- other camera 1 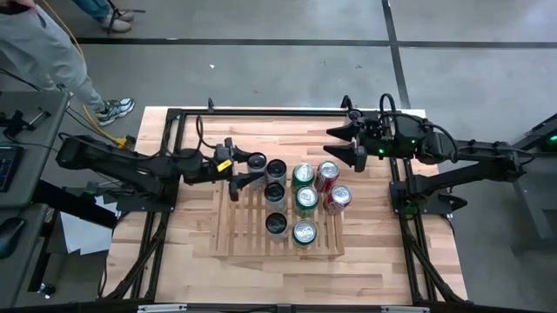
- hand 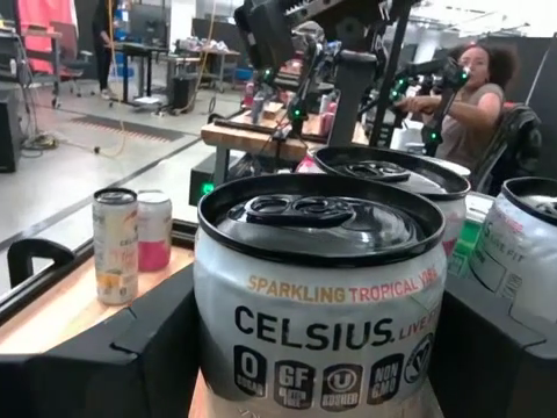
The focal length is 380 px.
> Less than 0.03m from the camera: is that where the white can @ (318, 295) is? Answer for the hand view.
No
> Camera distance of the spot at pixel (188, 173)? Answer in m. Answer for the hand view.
3.63m
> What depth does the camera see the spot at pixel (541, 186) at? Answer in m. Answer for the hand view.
0.14m
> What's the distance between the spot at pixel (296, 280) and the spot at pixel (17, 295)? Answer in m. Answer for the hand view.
0.56m
